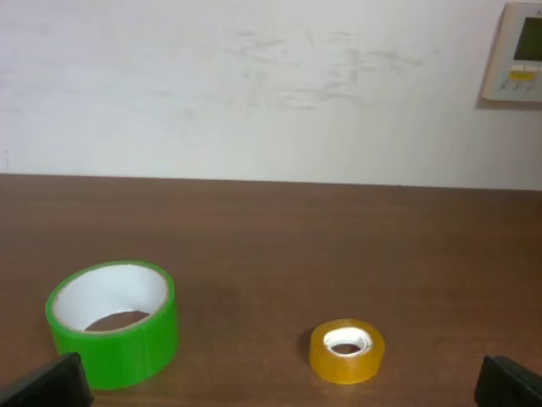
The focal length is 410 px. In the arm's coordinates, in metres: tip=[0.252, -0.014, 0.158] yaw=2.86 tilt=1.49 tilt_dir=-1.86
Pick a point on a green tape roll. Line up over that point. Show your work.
Green tape roll: pixel (122, 287)
Going straight down, the gripper lands: below the picture
Error right in the picture: about -0.129 m
Error up in the picture: about 0.204 m
Picture right, in the arm's axes = (cos(yaw), sin(yaw)) = (cos(2.86), sin(2.86)) = (-0.961, 0.278)
Picture up, in the arm's axes = (-sin(yaw), cos(yaw)) = (-0.278, -0.961)
Move = error right * picture right + error up * picture up = -0.129 * (-0.961, 0.278) + 0.204 * (-0.278, -0.961) = (0.067, -0.232) m
Target = tip + move = (0.252, -0.014) + (0.067, -0.232) = (0.319, -0.246) m
Distance to move = sqrt(0.067^2 + (-0.232)^2) = 0.241 m
Lined up before the move (within 0.02 m)? 0.241 >= 0.02, so no
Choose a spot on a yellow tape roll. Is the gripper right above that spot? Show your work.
Yellow tape roll: pixel (345, 353)
Going straight down, the gripper lands: below the picture
Error right in the picture: about 0.056 m
Error up in the picture: about 0.165 m
Picture right, in the arm's axes = (cos(yaw), sin(yaw)) = (cos(2.86), sin(2.86)) = (-0.961, 0.278)
Picture up, in the arm's axes = (-sin(yaw), cos(yaw)) = (-0.278, -0.961)
Move = error right * picture right + error up * picture up = 0.056 * (-0.961, 0.278) + 0.165 * (-0.278, -0.961) = (-0.100, -0.143) m
Target = tip + move = (0.252, -0.014) + (-0.100, -0.143) = (0.152, -0.157) m
Distance to move = sqrt((-0.100)^2 + (-0.143)^2) = 0.174 m
Lined up (within 0.02 m)? 0.174 >= 0.02, so no
